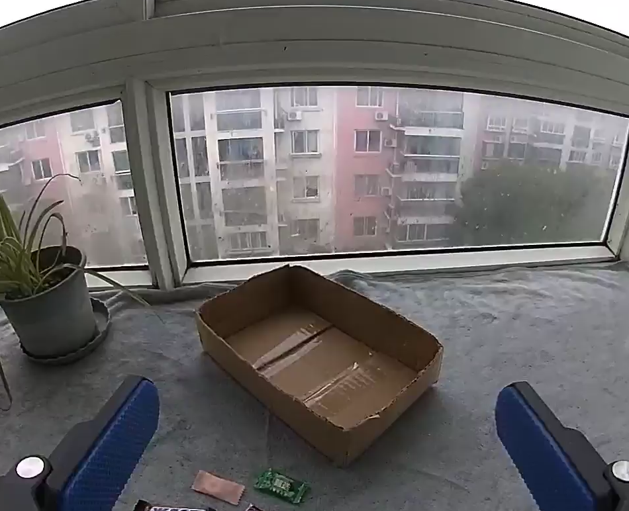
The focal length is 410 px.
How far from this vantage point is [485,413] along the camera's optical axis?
0.401 m

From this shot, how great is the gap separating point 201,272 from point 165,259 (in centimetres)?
6.9

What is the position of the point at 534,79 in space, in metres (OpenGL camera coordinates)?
(0.319, 0.261, -0.495)

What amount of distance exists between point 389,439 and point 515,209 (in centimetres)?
48.5

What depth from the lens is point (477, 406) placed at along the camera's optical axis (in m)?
0.410

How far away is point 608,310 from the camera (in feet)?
1.808

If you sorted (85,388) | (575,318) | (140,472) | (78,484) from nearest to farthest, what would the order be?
(78,484) → (140,472) → (85,388) → (575,318)

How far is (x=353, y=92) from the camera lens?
556mm

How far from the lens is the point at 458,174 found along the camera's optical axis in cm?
63.0

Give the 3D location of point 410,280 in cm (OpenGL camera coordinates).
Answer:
(15.4, -4.0, -64.7)

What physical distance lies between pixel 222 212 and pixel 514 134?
0.492m

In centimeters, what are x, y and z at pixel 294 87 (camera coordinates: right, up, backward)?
(-2.9, 23.8, -54.5)

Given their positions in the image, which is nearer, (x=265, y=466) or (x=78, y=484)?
(x=78, y=484)

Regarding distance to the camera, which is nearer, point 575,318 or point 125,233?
point 575,318

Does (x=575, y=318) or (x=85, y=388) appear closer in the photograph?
(x=85, y=388)

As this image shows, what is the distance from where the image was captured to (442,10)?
48.4 centimetres

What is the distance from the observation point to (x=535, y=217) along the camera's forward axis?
67.7 cm

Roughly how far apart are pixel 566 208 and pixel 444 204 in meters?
0.267

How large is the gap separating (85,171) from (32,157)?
0.355ft

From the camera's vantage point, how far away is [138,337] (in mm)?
525

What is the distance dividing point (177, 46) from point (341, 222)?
14.42 inches

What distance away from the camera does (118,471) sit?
3.25 inches

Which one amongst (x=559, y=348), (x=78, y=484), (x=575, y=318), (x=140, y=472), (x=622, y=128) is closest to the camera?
(x=78, y=484)
